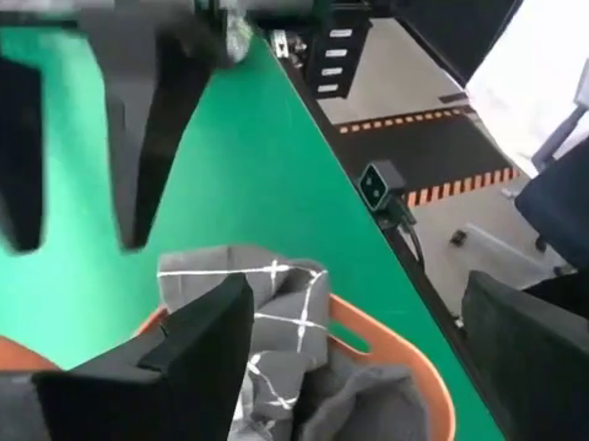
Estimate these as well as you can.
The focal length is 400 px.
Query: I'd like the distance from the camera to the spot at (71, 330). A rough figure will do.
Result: ~35 centimetres
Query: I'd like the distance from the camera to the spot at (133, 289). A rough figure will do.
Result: ~38 centimetres
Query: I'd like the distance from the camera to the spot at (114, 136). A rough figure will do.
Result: ~13 centimetres
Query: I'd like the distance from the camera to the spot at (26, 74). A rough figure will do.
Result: ~16 centimetres
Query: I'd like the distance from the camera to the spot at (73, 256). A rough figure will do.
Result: ~39 centimetres
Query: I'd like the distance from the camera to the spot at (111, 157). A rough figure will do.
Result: ~14 centimetres
